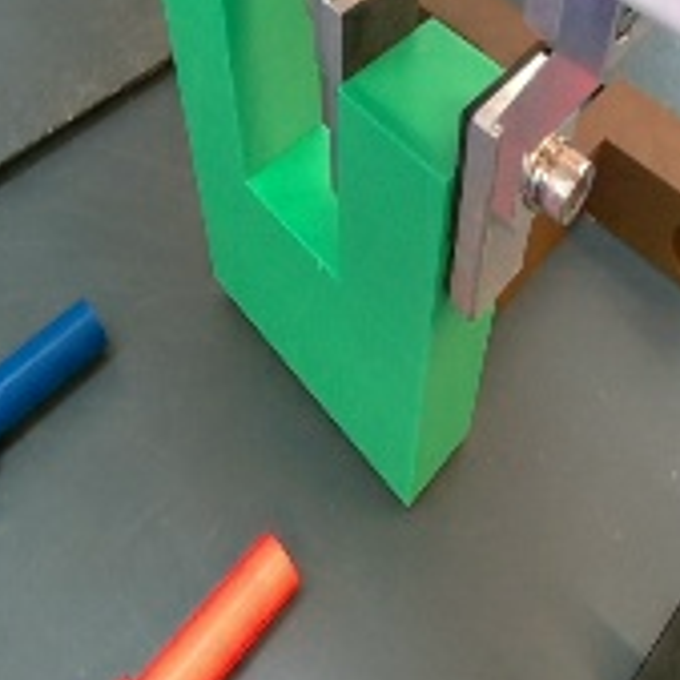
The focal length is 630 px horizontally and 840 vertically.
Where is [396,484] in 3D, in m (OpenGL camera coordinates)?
(0.018, -0.034, -0.197)

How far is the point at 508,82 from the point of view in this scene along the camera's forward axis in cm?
12.0

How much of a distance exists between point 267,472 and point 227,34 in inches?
4.00

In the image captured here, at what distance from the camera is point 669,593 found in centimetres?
18.4

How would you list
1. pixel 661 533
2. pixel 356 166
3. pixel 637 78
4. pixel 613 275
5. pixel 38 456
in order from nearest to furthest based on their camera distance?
pixel 356 166 → pixel 661 533 → pixel 38 456 → pixel 613 275 → pixel 637 78

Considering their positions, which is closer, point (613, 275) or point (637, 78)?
point (613, 275)

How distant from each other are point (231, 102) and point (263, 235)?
1.36 inches

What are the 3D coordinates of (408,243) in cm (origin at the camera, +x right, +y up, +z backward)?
(1.6, 1.7, -14.8)

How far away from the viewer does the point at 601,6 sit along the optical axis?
3.87 inches

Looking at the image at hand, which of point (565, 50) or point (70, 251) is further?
point (70, 251)

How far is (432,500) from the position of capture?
0.201m

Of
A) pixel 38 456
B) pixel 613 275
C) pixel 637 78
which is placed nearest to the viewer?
pixel 38 456

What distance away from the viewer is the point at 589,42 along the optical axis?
10.2cm

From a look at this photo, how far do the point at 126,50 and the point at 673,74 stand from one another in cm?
25.2

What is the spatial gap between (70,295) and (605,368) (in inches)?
7.95

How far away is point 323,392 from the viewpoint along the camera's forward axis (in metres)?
0.211

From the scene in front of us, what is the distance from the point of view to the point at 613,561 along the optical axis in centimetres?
18.9

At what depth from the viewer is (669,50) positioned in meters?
0.275

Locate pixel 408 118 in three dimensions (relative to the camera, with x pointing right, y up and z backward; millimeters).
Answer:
(15, 36, -137)

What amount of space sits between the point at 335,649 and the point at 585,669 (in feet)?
0.235

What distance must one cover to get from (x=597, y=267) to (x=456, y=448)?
0.089 metres

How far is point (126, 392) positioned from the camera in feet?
0.739
